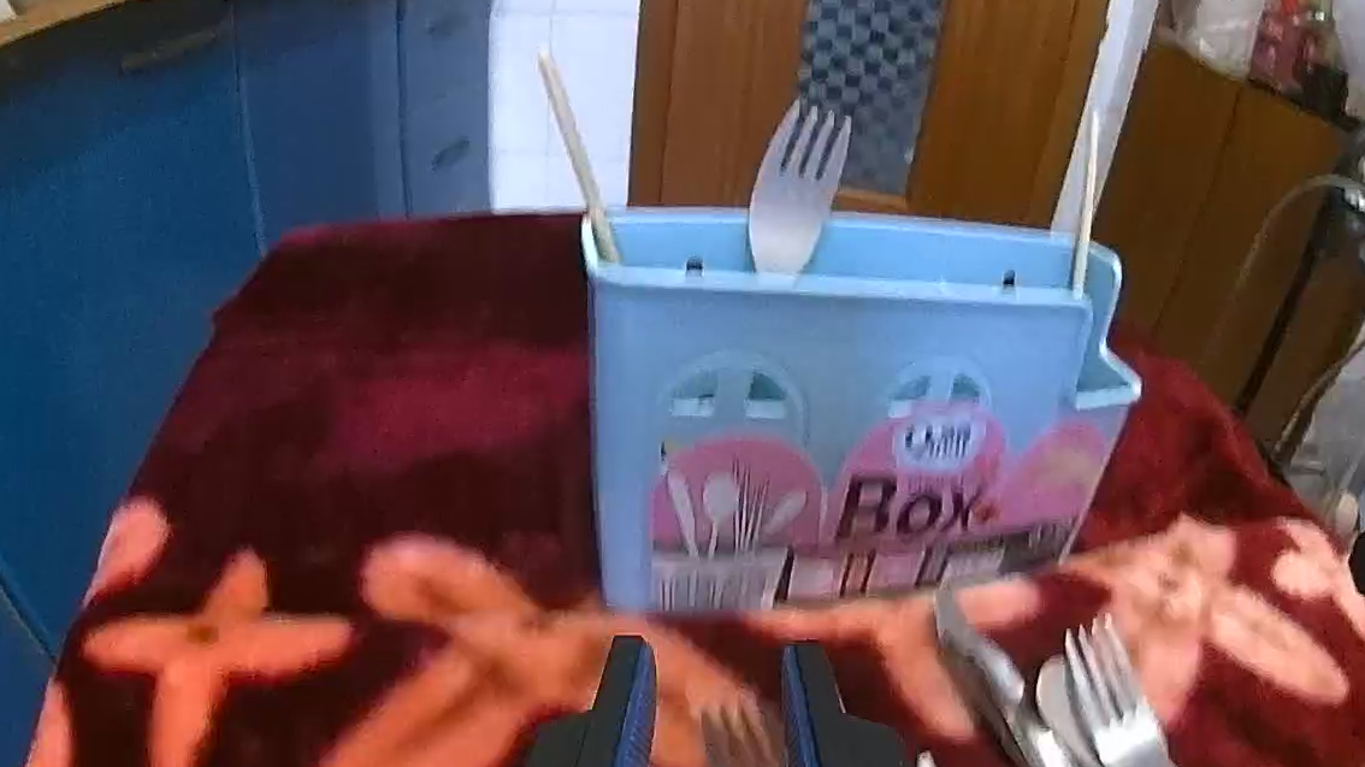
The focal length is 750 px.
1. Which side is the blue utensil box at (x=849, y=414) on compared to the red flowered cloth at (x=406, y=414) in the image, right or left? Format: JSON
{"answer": "right"}
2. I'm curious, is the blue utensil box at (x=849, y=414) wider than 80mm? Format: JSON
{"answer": true}
